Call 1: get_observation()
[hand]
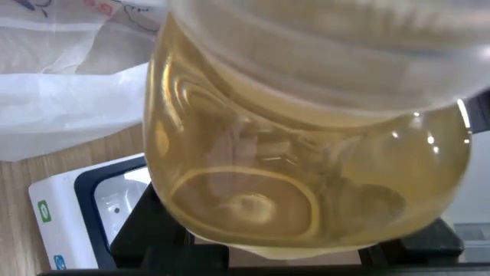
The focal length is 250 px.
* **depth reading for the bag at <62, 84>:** 19.4 centimetres
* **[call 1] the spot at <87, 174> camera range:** 20.7 centimetres
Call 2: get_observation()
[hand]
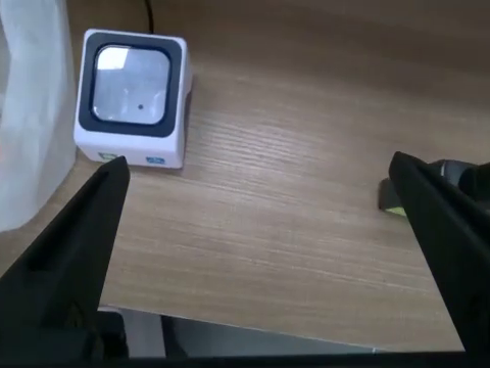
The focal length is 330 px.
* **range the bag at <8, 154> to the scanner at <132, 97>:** 11.0 centimetres
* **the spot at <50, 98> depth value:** 29.7 centimetres
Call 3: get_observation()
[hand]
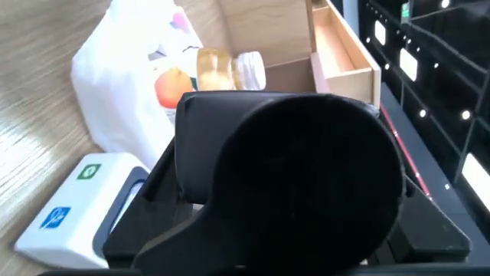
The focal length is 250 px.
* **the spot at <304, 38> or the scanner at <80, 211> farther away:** the spot at <304, 38>
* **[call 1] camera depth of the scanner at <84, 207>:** 20.0 centimetres
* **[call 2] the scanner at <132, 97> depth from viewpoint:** 29.2 centimetres
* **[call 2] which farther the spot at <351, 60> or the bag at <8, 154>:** the spot at <351, 60>
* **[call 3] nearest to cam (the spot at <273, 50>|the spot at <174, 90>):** the spot at <174, 90>
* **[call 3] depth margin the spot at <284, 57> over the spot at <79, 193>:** 60.7 centimetres
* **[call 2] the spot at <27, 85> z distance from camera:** 27.1 centimetres
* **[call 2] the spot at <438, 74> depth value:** 41.6 centimetres
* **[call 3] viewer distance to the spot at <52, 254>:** 17.9 centimetres
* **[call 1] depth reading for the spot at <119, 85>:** 24.0 centimetres
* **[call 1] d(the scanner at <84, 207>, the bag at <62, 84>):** 9.9 centimetres
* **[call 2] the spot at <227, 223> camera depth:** 34.8 centimetres
